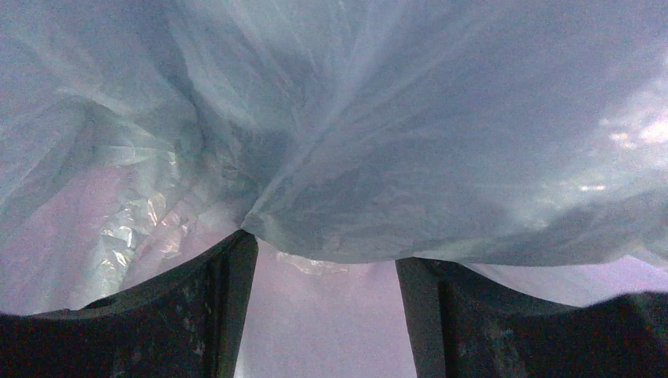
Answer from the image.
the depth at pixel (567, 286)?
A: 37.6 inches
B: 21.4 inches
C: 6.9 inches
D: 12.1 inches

C

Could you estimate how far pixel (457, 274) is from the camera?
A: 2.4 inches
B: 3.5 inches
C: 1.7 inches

B

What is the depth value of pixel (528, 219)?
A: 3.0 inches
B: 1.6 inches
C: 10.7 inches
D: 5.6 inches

D

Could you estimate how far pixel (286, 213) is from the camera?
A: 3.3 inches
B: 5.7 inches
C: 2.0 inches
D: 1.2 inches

B

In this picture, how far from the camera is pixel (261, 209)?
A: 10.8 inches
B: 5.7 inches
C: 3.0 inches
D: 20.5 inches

B

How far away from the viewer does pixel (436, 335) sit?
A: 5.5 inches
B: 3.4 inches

B

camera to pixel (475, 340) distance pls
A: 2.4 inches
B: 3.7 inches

A

